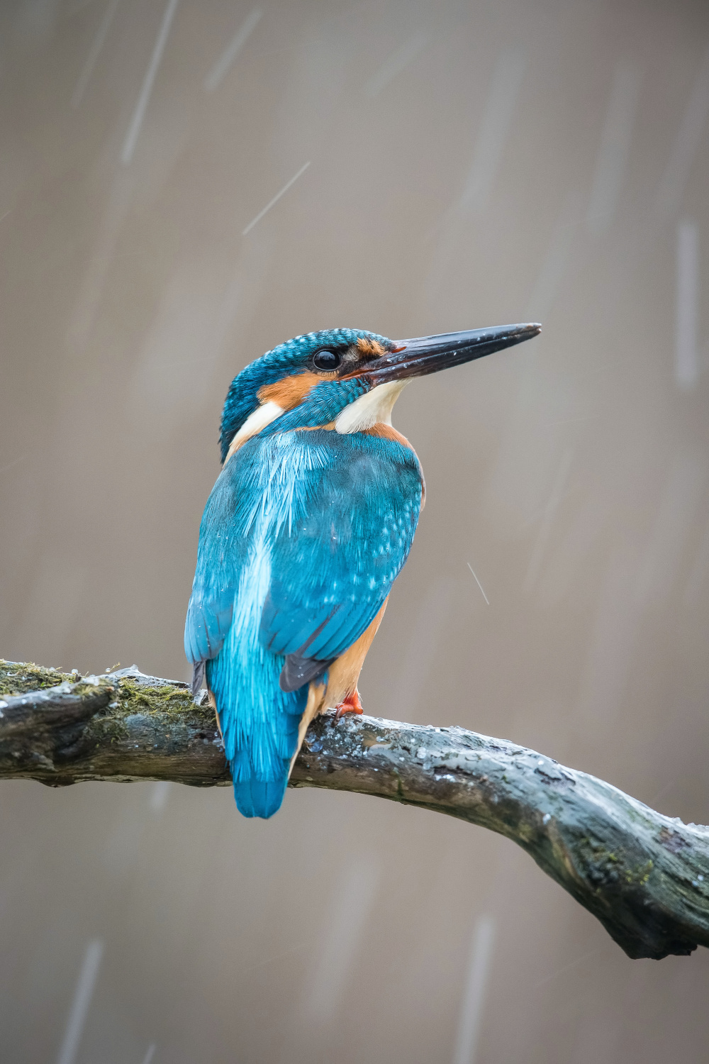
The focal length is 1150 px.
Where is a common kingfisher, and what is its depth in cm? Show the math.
Location: (308, 538)
Endpoints: (240, 810), (368, 333)
Span in the image = √((368 − 240)² + (810 − 333)²) = 494 px
Real span ≈ 11.5 cm
Depth = focal length × real span ÷ span in the image = 1150 × 11.5 ÷ 494 = 26.8 cm
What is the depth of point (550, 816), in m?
0.23
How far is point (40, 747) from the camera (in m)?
0.23
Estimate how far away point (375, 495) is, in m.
0.28
